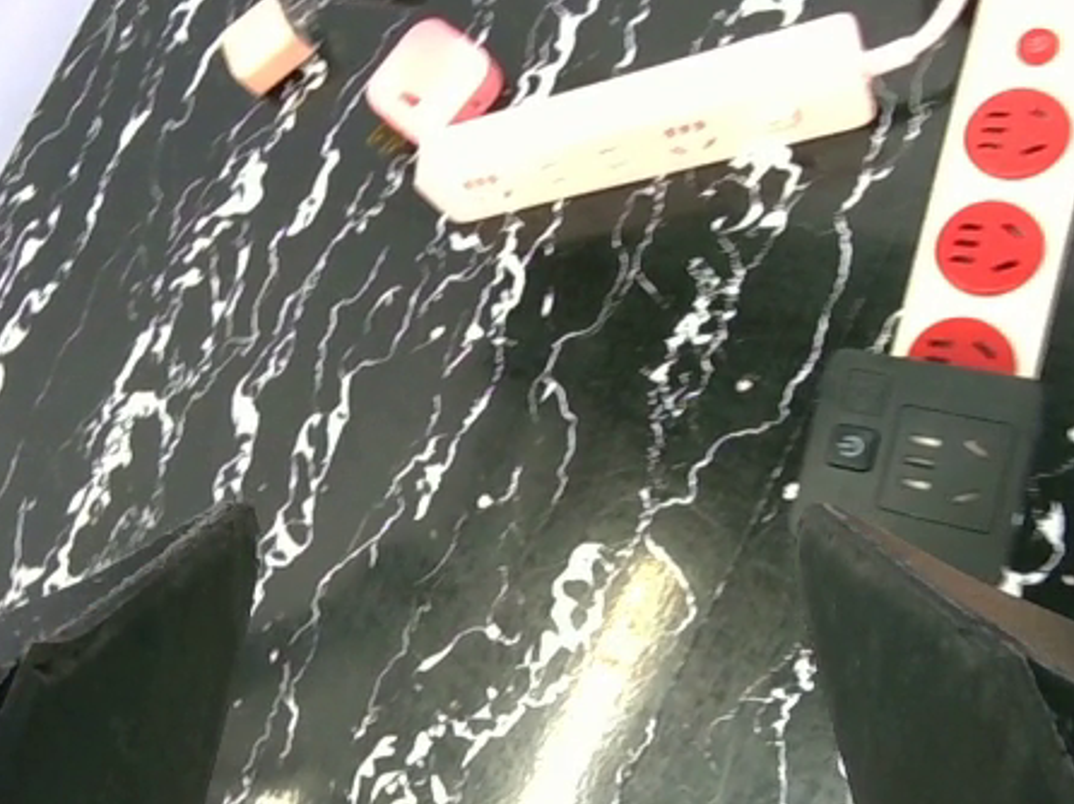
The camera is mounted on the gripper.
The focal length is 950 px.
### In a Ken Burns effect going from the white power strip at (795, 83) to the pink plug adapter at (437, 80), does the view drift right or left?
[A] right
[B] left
B

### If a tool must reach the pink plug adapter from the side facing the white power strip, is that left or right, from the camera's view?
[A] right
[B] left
A

